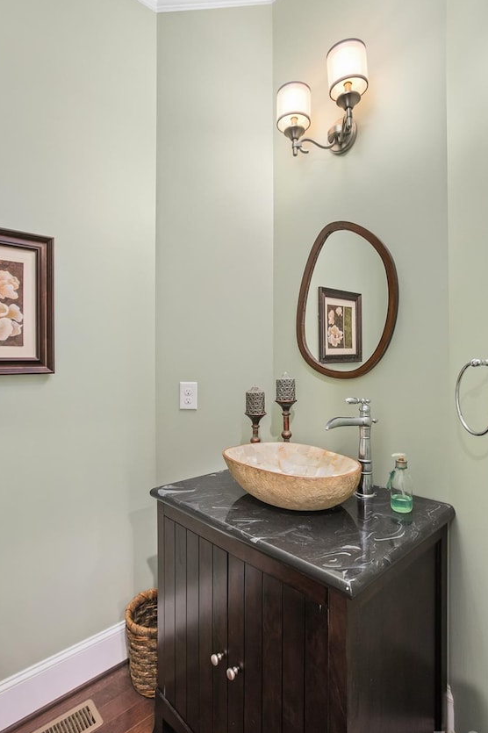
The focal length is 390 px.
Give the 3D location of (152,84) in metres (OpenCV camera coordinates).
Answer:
(-0.41, -1.25, 1.72)

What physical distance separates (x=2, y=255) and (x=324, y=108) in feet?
4.33

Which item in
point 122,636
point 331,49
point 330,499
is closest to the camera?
point 330,499

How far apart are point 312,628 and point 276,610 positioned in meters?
0.11

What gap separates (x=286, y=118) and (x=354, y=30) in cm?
38

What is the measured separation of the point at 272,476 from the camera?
108 cm

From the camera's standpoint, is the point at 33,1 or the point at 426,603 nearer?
the point at 426,603

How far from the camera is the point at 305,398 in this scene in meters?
1.63

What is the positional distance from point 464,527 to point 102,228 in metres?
1.66

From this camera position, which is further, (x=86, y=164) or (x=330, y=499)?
(x=86, y=164)

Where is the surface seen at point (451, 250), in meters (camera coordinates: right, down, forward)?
(0.62, -0.35, 1.17)

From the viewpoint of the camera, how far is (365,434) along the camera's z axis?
125cm

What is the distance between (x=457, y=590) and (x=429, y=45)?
1676 millimetres

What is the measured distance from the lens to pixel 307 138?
5.16 feet

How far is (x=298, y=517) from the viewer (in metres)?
1.11

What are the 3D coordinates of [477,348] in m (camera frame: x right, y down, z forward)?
(0.65, -0.05, 1.09)

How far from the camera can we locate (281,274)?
1.74 m

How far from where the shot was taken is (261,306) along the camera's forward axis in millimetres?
1763

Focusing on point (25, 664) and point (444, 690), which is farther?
point (25, 664)

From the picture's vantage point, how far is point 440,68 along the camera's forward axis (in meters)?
1.20

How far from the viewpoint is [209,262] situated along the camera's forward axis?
68.2 inches

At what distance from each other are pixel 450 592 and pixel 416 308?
2.86 ft

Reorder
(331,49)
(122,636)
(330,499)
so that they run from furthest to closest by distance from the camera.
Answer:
(122,636) > (331,49) > (330,499)
